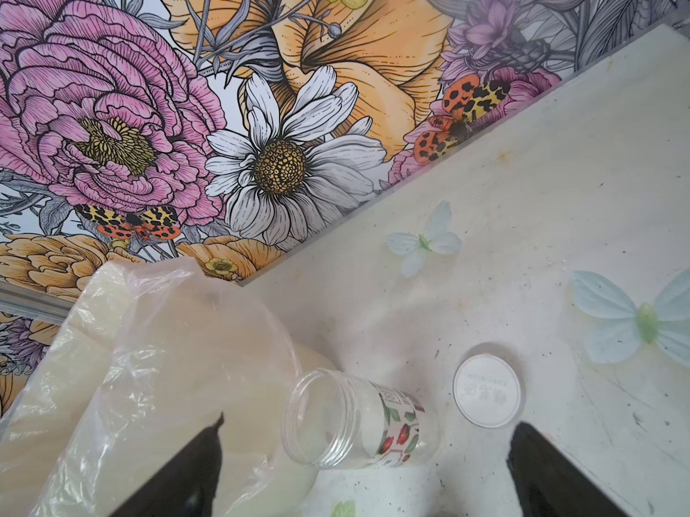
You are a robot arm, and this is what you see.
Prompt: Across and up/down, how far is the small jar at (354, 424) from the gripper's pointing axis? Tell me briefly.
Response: Go 0.008 m left and 0.111 m down.

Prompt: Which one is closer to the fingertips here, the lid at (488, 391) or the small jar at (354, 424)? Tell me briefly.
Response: Closer one's the small jar.

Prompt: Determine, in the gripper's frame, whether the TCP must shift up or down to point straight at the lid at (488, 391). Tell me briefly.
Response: It's down.

